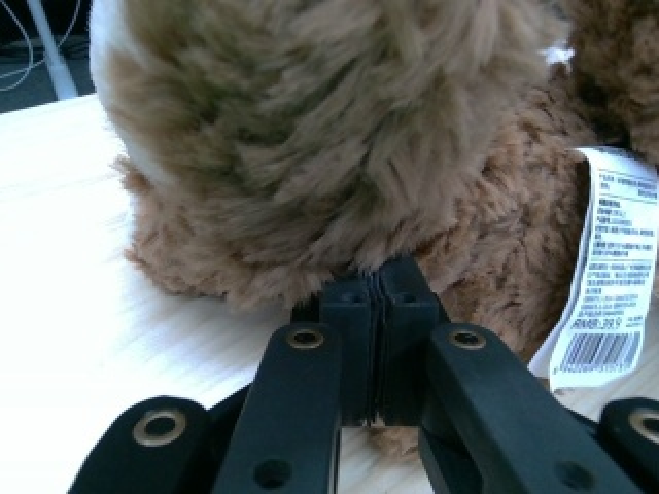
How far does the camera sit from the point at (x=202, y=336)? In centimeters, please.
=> The depth is 20.2 cm.
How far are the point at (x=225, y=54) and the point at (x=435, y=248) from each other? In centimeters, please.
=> Straight line: 7.2 cm.
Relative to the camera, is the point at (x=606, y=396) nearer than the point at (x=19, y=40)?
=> yes
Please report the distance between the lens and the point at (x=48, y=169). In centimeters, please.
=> Its depth is about 27.9 cm.
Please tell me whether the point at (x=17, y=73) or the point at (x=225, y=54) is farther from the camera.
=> Farther: the point at (x=17, y=73)
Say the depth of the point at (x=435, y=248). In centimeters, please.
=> 11.9 cm or so.
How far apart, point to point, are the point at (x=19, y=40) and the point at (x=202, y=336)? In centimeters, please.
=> Straight line: 200.0 cm.
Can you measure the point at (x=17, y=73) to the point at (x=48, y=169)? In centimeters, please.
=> 181.1 cm or so.
